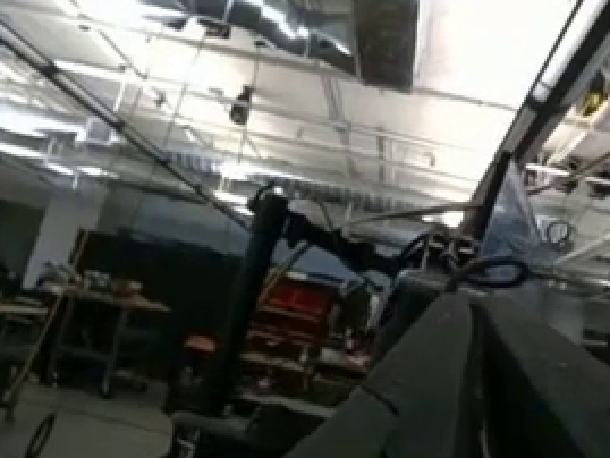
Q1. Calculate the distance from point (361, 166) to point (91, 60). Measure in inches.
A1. 82.8 inches

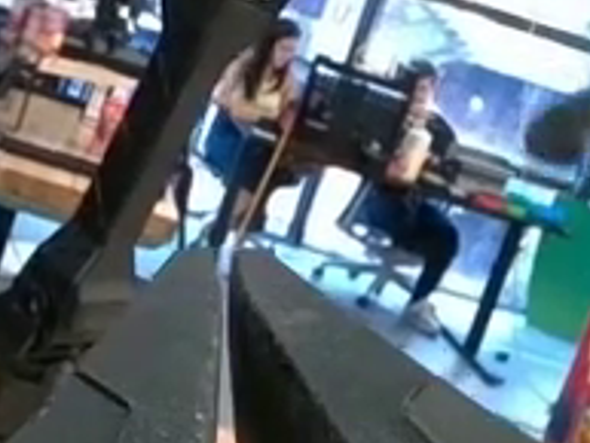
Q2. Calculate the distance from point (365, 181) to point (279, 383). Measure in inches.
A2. 179.9 inches

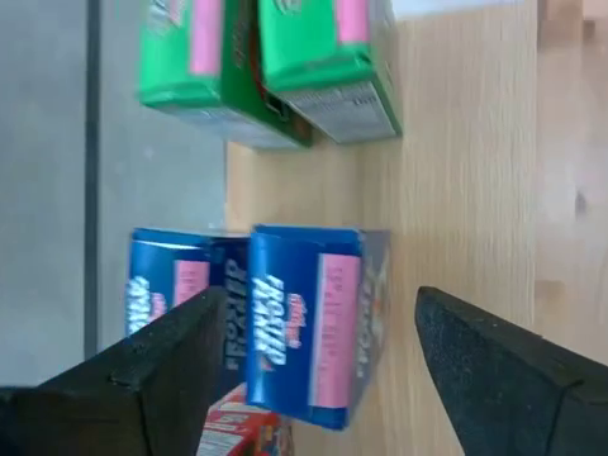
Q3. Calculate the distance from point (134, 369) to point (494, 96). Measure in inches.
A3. 9.7 inches

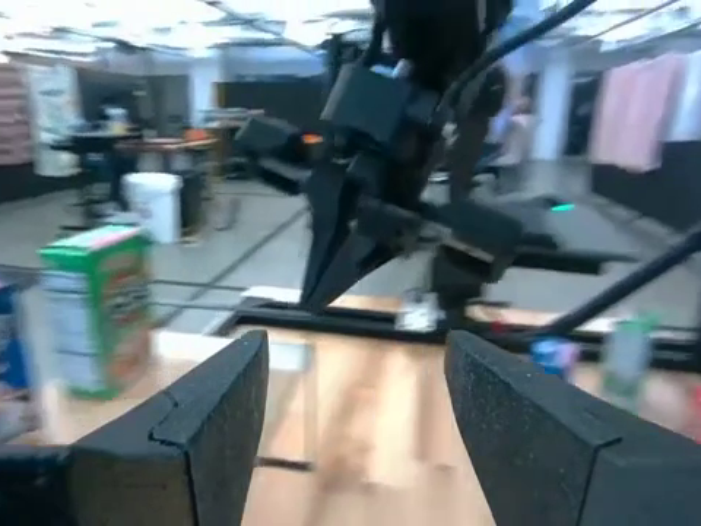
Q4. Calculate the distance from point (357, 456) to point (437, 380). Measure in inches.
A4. 7.9 inches

